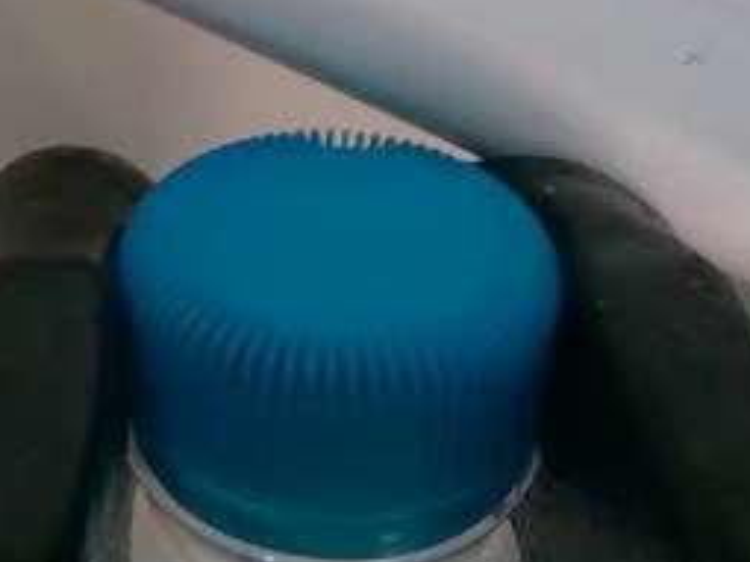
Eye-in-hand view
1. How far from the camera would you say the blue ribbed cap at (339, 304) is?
Looks like 0.07 meters.
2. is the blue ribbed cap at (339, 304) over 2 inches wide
no
